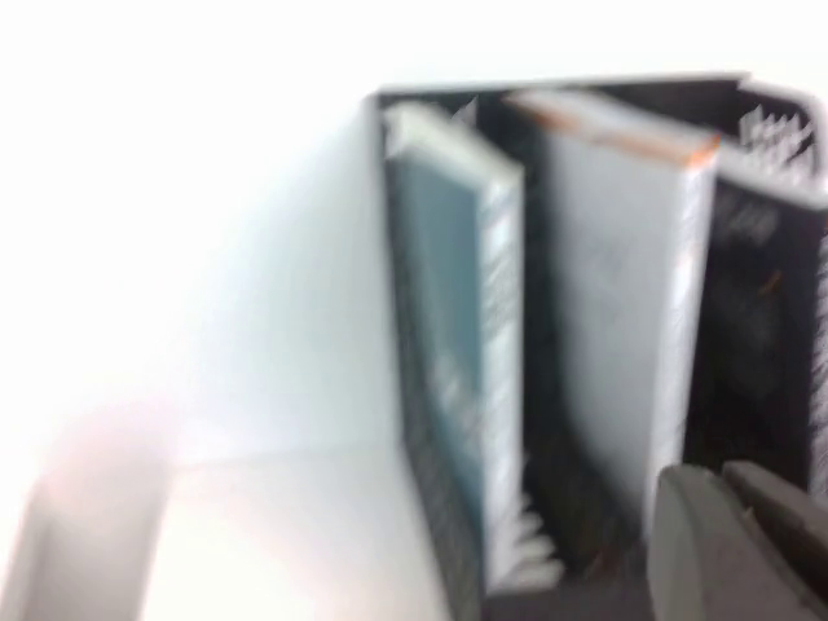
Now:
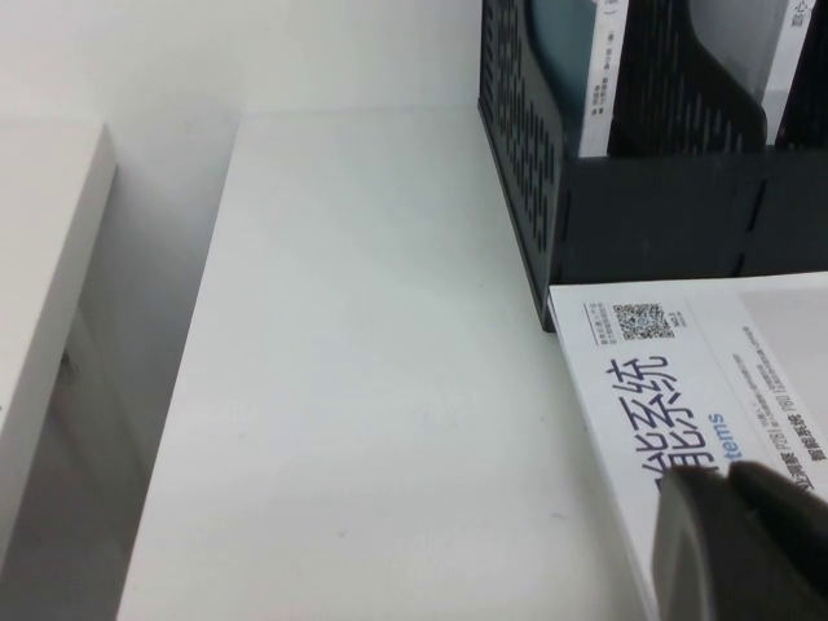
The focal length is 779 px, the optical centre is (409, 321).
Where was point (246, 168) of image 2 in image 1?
[174, 532]
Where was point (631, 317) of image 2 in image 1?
out of view
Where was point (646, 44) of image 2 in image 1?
[545, 417]
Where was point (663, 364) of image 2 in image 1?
out of view
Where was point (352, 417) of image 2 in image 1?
out of view
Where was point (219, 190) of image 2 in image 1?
[148, 536]
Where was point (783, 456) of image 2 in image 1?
out of view
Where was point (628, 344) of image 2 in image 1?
out of view
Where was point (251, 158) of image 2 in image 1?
[180, 519]
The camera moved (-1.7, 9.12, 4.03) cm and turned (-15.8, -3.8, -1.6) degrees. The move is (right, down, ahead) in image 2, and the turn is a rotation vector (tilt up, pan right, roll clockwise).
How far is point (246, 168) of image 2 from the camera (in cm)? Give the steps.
Match in image 1: (174, 532)
Lens distortion: small
Without the rotation = (174, 532) rotated by (15.8, 3.8, 1.6) degrees = (234, 305)
Parallax in y = 305 - 168 = 137 px
Pixels from centre = 305 - 321 = -16 px
Depth = (focal length * move down - pixels from centre * move ahead) / parallax = (779 * 9.12 - (-16) * 4.03) / 137 = (7104.48 - (-64.48)) / 137 = 7168.96 / 137 = 52.3 cm
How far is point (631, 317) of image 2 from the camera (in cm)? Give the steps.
Match in image 1: out of view, so can't triangulate
Estimated depth ~ 36.0 cm
